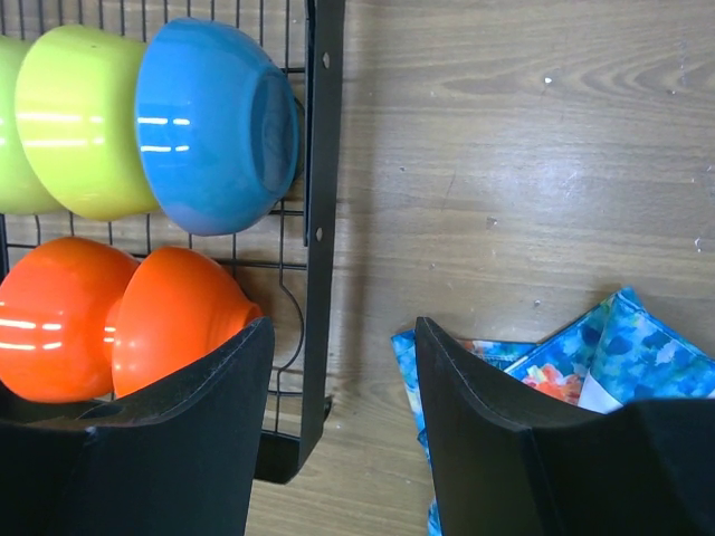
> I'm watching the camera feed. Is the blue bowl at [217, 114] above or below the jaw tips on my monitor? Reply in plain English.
The blue bowl at [217, 114] appears above the jaw tips in the photo.
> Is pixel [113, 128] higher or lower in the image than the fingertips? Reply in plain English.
Pixel [113, 128] is higher in the image.
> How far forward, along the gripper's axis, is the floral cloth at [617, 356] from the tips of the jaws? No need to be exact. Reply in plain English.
The along-axis distance from the fingertips to the floral cloth at [617, 356] works out to 3 centimetres.
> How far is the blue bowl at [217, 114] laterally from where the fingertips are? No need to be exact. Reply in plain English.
Compared with the fingertips, the blue bowl at [217, 114] sits off to the side by 6 centimetres to the left.
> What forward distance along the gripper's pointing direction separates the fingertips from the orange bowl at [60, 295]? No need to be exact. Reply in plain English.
The approach-axis offset between the TCP and the orange bowl at [60, 295] is 7 centimetres.
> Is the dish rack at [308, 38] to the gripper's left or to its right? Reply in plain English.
Relative to the gripper, the dish rack is on the left.
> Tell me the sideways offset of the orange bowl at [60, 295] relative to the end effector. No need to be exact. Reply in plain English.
In the left-right direction, the orange bowl at [60, 295] is displaced from the claw by 17 centimetres to the left.
